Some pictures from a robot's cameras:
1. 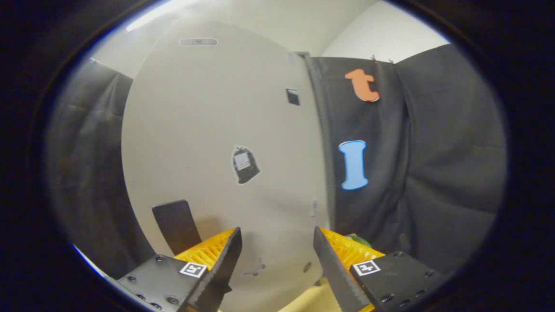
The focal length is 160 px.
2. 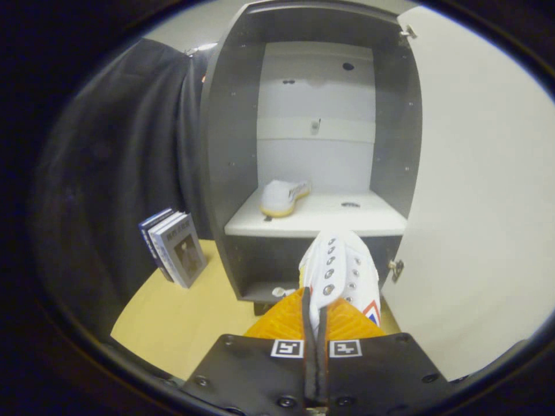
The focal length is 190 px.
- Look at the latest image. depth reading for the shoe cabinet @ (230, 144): 13.2 in
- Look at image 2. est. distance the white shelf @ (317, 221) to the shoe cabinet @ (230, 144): 9.1 in
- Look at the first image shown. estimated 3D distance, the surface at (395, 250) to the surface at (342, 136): 35.2 in
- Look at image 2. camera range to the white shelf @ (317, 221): 13.3 in
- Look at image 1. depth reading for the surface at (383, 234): 26.1 in
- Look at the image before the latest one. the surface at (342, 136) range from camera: 25.9 in
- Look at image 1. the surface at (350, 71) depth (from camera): 24.5 in
